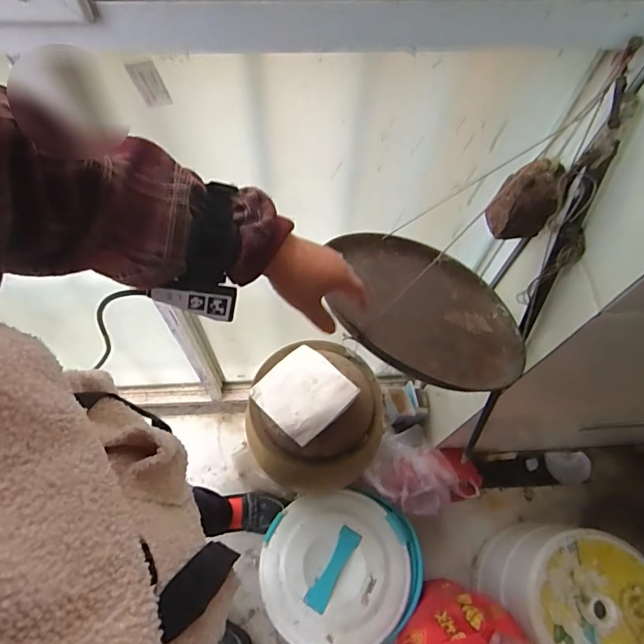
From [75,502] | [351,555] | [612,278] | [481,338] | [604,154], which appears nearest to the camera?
[75,502]

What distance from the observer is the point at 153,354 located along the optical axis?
1245mm

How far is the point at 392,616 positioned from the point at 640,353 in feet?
2.858

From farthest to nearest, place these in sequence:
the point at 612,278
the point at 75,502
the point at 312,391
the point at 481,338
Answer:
the point at 312,391
the point at 481,338
the point at 612,278
the point at 75,502

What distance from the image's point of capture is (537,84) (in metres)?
0.509

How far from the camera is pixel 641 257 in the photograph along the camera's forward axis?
50.2 cm

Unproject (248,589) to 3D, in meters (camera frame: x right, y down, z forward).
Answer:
(-0.174, 0.631, 1.122)

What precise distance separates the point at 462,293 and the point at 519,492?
779 millimetres

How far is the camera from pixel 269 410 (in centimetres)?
83.7

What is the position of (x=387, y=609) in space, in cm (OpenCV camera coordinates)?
(13.6, 60.0, 99.3)

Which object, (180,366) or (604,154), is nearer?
(604,154)

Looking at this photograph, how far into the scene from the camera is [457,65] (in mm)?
480

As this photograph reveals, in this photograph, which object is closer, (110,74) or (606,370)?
(110,74)

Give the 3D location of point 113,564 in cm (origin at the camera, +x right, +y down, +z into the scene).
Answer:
(-9.8, 11.4, 22.3)

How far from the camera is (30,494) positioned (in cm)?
20.3

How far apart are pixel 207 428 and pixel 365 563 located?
526mm

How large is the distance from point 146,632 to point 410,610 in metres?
0.935

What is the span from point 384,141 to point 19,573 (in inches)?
20.46

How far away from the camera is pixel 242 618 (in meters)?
1.083

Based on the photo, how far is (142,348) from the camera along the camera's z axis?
123.3 centimetres

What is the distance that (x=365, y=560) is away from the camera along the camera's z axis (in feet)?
3.377

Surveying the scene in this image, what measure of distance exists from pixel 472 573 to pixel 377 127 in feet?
3.593

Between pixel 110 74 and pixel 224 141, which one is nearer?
pixel 110 74
